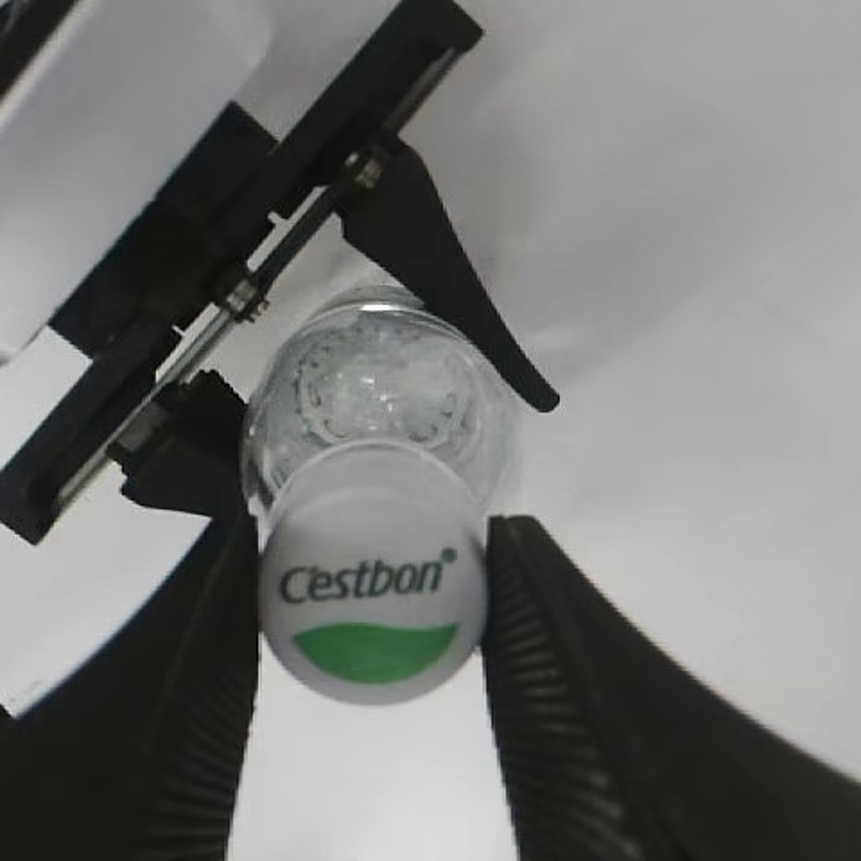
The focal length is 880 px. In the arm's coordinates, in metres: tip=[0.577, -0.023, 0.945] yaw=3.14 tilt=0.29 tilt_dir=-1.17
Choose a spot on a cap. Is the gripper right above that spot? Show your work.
Cap: pixel (372, 598)
Spot straight below the gripper: (375, 582)
Offset right in the image ≈ 0.000 m
Offset up in the image ≈ 0.002 m
Image right, in the arm's axes = (cos(yaw), sin(yaw)) = (cos(3.14), sin(3.14)) = (-1.000, 0.002)
Image up, in the arm's axes = (-sin(yaw), cos(yaw)) = (-0.002, -1.000)
Move = offset right × image right + offset up × image up = 0.000 × (-1.000, 0.002) + 0.002 × (-0.002, -1.000) = (0.000, -0.002) m
Target = tip + move = (0.577, -0.023) + (0.000, -0.002) = (0.577, -0.025) m
Length of the move = √(0.000² + (-0.002)²) = 0.002 m
Lined up (within 0.02 m)? 0.002 < 0.02, so yes
